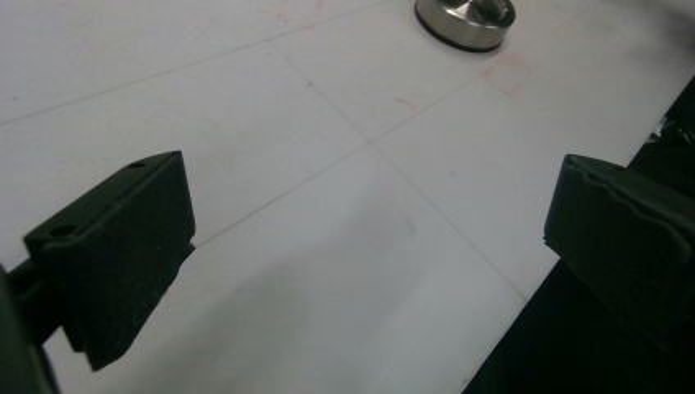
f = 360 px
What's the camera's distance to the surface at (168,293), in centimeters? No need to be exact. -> 13 cm
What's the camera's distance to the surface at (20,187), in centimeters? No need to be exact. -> 14 cm
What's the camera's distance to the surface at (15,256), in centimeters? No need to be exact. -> 12 cm
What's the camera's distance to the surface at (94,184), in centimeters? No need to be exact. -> 14 cm
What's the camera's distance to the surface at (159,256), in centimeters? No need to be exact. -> 7 cm
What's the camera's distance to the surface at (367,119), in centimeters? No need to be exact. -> 20 cm
